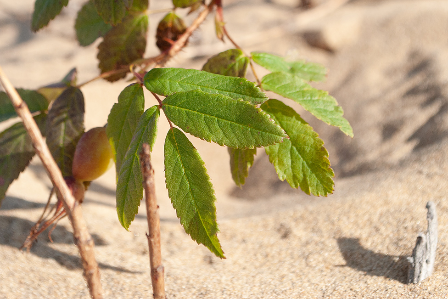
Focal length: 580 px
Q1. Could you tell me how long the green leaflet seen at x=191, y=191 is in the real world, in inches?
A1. 1.6 in or so.

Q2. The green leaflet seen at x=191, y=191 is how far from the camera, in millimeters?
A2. 171 mm, roughly.

